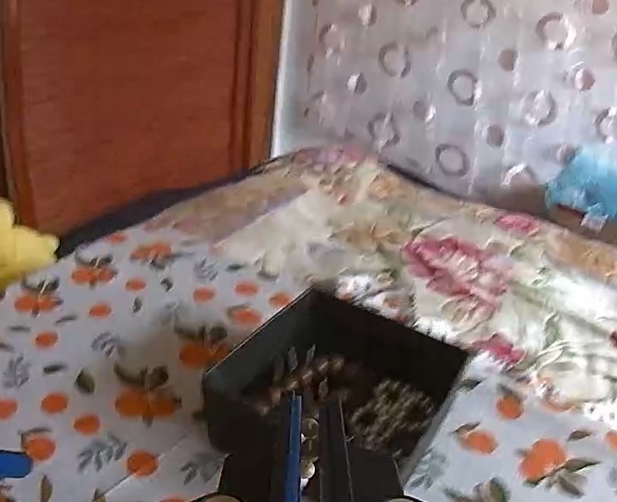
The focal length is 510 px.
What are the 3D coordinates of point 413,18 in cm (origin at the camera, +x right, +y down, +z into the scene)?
(43.8, -97.8, 196.3)

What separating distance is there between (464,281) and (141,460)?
905 millimetres

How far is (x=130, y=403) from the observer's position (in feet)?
1.099

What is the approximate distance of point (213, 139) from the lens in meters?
1.368

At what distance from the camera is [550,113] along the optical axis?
1.827 m

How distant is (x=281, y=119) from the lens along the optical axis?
2499mm

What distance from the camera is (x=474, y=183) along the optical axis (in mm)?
2101

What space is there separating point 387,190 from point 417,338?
115.3 cm

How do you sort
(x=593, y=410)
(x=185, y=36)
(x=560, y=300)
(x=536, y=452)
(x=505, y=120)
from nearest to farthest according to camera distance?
(x=536, y=452)
(x=593, y=410)
(x=560, y=300)
(x=185, y=36)
(x=505, y=120)

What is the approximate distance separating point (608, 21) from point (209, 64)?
4.823 ft

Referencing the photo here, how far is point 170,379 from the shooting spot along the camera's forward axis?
1.183 ft

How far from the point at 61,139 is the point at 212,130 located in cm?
48.4

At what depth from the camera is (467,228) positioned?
1.308 m

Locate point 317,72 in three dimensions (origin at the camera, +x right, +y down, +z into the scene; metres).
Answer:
(0.042, -0.835, 2.298)

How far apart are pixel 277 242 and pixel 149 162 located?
38.6 cm

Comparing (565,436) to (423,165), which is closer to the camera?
(565,436)

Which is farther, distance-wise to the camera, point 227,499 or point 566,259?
point 566,259

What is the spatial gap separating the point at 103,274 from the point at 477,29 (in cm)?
186.8

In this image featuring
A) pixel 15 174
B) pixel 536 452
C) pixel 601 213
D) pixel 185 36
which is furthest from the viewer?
pixel 601 213

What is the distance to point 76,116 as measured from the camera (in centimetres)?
96.0

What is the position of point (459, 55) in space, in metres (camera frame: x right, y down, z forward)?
(0.613, -0.806, 1.924)

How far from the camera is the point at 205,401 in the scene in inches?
11.58

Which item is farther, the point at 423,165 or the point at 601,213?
the point at 423,165
